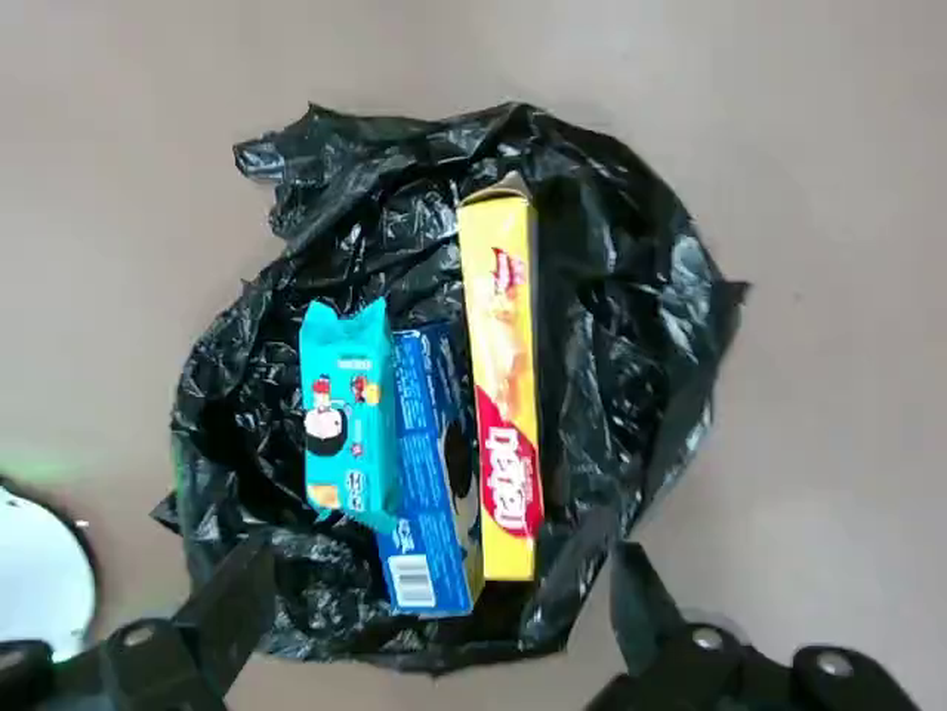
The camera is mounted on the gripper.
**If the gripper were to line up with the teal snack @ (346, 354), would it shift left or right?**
Confirmed: left.

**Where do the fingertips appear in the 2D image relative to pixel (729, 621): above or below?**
In the 2D image, the fingertips are above pixel (729, 621).

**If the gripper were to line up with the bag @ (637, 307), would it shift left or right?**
Confirmed: right.

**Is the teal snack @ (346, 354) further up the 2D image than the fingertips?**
Yes.

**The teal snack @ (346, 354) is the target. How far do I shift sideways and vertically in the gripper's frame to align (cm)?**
Move the gripper 6.3 cm left and 3.6 cm up.

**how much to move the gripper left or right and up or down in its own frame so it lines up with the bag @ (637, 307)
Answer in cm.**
In the end effector's frame, pointing the fingers straight at the bag @ (637, 307) calls for a shift of 8.8 cm right and 6.1 cm up.

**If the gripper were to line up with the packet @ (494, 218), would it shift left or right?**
Confirmed: right.

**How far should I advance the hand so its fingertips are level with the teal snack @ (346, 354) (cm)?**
The teal snack @ (346, 354) is 15.3 cm ahead.

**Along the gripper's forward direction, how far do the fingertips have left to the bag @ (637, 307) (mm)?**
148 mm in the pointing direction.

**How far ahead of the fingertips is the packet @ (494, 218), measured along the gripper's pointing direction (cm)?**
Around 13.3 cm forward.

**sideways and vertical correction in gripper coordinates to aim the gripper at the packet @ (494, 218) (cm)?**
Aligning the claw with the packet @ (494, 218) in the gripper frame takes 1.5 cm right and 10.4 cm up.

